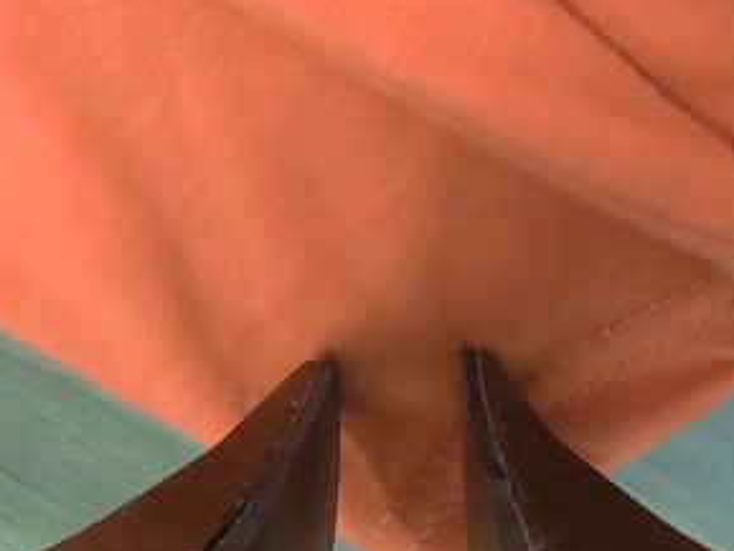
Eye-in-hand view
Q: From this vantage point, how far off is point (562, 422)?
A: Estimated at 0.144 m.
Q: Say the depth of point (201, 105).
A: Its depth is about 0.129 m.
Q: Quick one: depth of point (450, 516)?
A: The camera is 0.159 m from point (450, 516).
